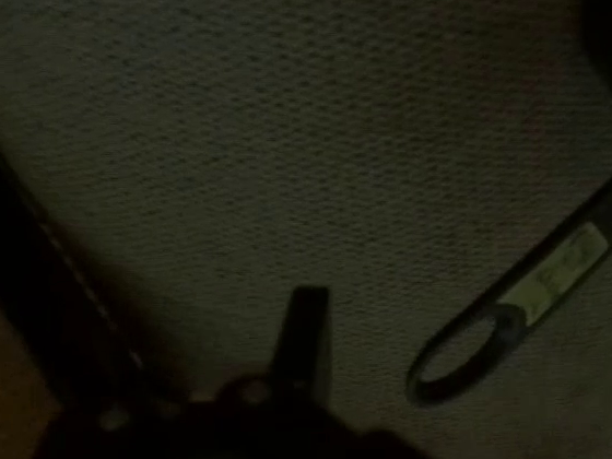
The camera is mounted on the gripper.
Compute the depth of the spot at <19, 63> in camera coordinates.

0.231 m

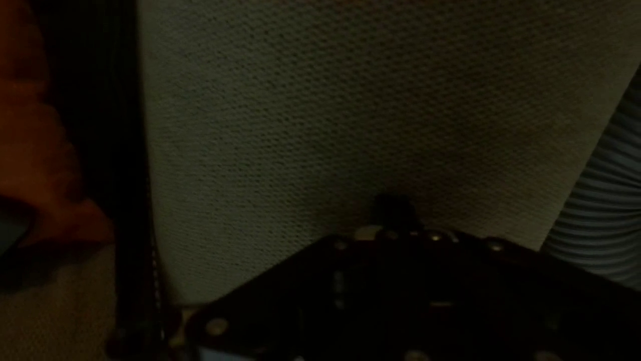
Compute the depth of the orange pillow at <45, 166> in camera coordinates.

0.243 m

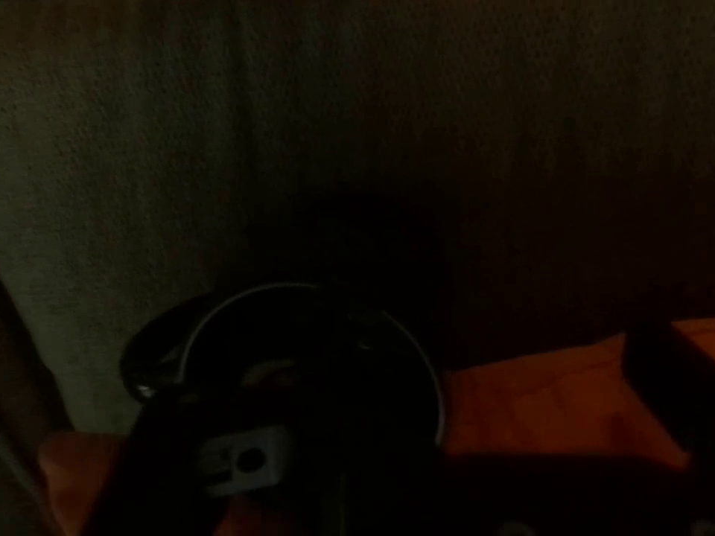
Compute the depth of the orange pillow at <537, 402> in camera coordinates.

0.200 m

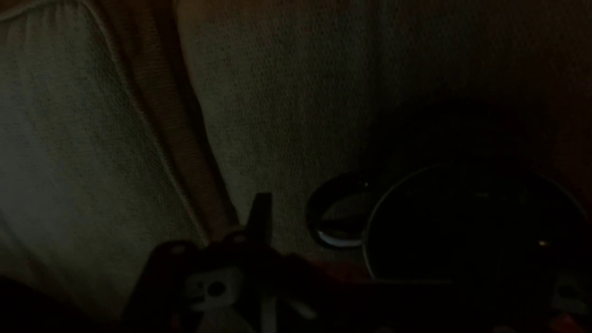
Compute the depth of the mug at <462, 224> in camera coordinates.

0.149 m

